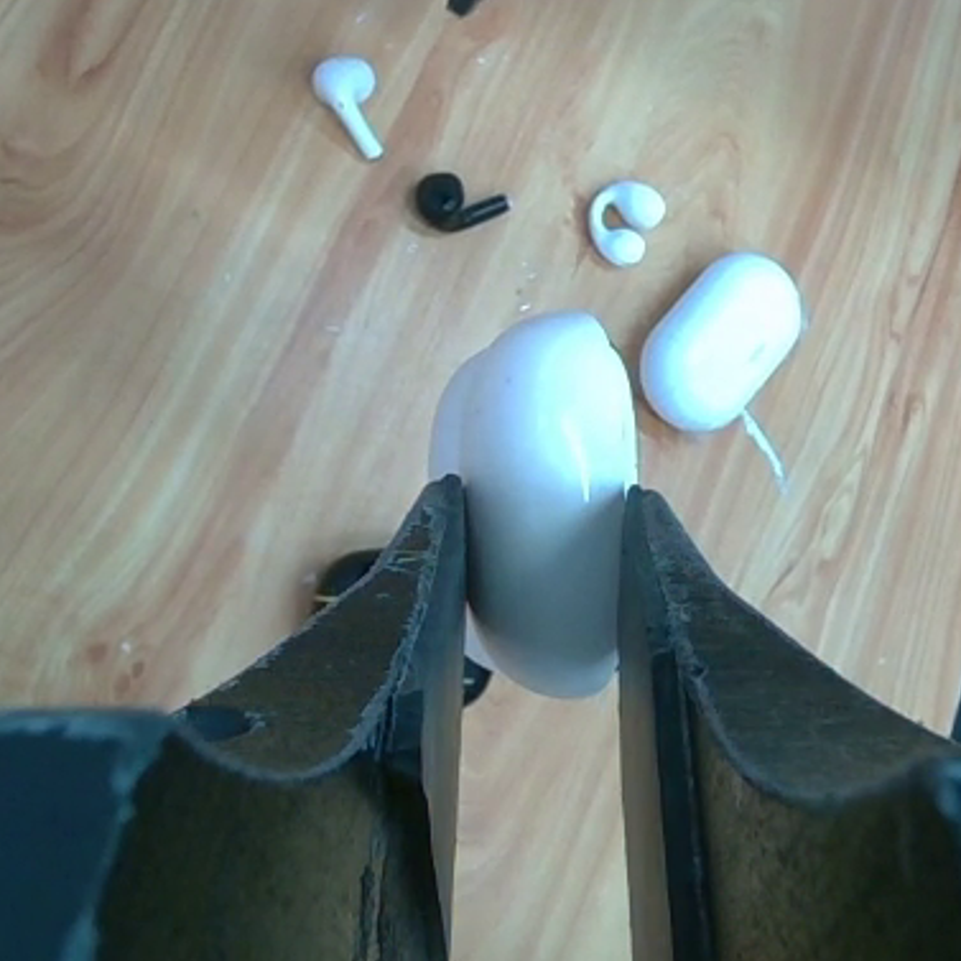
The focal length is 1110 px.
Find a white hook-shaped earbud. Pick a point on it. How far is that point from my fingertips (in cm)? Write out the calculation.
Where the fingertips would meet: pixel (549, 509), depth ≈ 14.9 cm
White hook-shaped earbud: pixel (633, 202), depth ≈ 36.3 cm
Ahead = object depth - fingertip depth = 36.3 - 14.9 = 21.4 cm
Right of the fingertips ≈ 2.5 cm
Down from the fingertips ≈ -7.6 cm
Straight-line distance = sqrt(ahead^2 + right^2 + down^2) = sqrt(21.4^2 + 2.5^2 + (-7.6)^2) = 22.8 cm
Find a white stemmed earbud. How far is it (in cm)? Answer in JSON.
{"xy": [340, 75], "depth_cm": 32.7}
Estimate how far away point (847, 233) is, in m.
0.413
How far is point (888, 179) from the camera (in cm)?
42.5
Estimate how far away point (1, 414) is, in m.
0.287
